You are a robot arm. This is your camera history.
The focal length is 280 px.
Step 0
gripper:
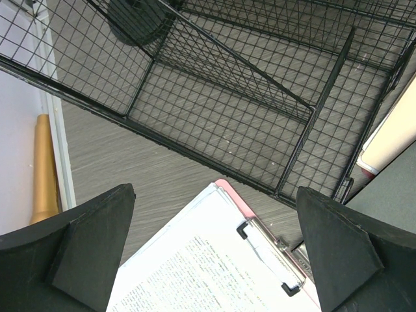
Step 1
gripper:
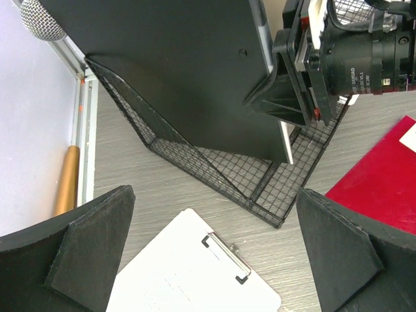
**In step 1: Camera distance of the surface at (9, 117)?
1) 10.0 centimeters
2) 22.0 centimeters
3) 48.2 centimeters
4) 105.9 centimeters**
3)

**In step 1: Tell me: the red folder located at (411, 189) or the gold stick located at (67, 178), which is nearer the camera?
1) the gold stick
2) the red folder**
2)

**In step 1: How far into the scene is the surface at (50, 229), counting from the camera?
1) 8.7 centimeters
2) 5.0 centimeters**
1)

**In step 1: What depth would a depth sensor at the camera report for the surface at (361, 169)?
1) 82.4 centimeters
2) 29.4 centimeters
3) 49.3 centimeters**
3)

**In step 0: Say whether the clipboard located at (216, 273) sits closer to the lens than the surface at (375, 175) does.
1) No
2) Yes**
1)

